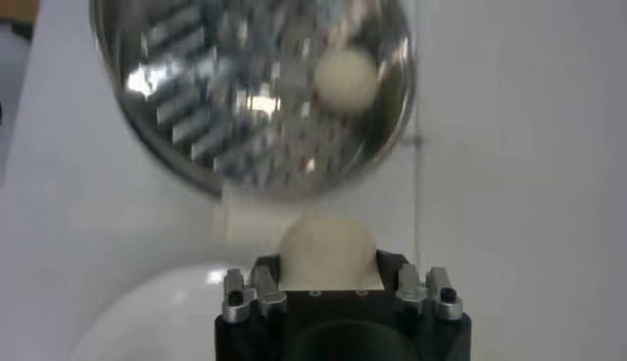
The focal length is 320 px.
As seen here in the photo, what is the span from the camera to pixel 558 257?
1.266ft

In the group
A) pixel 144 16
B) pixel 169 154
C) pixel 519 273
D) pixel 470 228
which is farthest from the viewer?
pixel 470 228

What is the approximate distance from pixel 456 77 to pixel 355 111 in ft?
0.938

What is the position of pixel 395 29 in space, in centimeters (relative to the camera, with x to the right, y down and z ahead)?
(8.4, -16.6, 34.2)

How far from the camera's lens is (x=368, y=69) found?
350 millimetres

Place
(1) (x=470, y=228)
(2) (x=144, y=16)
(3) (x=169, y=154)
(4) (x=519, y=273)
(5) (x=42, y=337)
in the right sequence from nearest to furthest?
(3) (x=169, y=154), (2) (x=144, y=16), (5) (x=42, y=337), (4) (x=519, y=273), (1) (x=470, y=228)

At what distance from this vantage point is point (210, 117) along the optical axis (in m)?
0.322

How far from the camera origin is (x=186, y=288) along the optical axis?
41.3 cm

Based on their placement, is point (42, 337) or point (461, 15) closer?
point (42, 337)

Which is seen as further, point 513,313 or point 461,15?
point 461,15

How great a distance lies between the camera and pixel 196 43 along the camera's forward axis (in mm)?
330

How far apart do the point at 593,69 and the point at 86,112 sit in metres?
0.608

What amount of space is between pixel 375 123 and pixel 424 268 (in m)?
0.312

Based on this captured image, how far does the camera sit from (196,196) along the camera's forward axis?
0.449m

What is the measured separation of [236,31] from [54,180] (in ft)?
0.936

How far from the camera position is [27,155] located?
0.382 meters

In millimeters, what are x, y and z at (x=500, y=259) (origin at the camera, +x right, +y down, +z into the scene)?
(259, 102, 451)

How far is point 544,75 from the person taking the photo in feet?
1.335

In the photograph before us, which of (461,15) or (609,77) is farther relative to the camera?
(461,15)

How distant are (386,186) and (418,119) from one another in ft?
0.511

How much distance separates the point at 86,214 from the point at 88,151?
8.0 cm

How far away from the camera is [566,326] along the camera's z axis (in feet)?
1.219

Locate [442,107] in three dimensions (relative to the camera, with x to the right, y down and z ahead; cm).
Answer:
(22.5, -14.0, 57.2)
